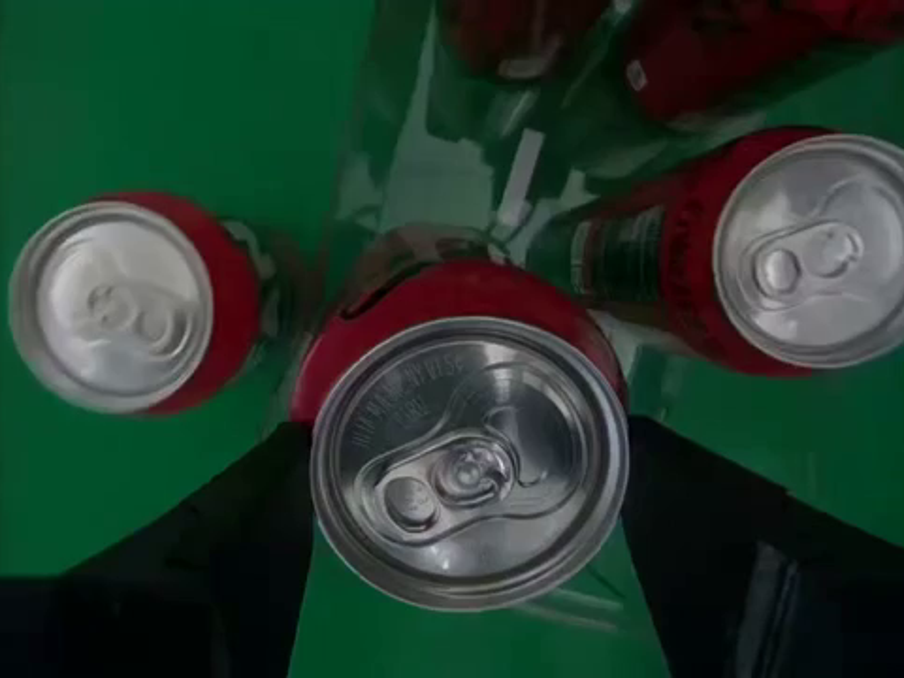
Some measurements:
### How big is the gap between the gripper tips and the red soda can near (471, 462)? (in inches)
0.5 inches.

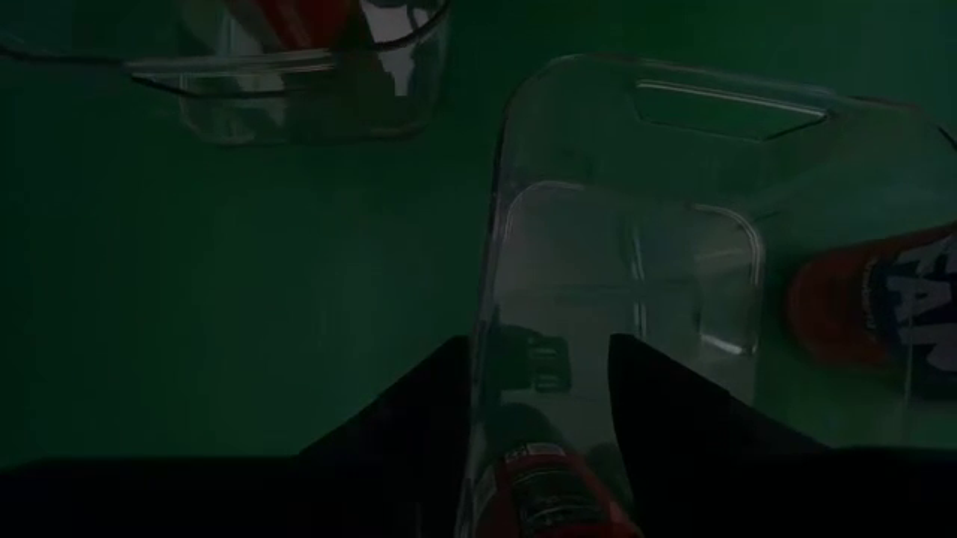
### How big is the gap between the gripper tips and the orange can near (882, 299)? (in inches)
7.6 inches.

